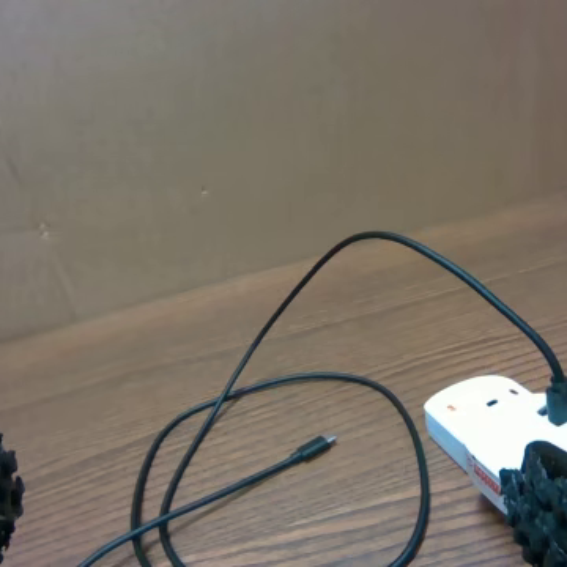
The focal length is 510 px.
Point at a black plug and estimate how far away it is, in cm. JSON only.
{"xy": [563, 396], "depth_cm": 25.7}
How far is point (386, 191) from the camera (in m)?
0.620
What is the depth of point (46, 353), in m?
0.575
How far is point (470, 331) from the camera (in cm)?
42.9
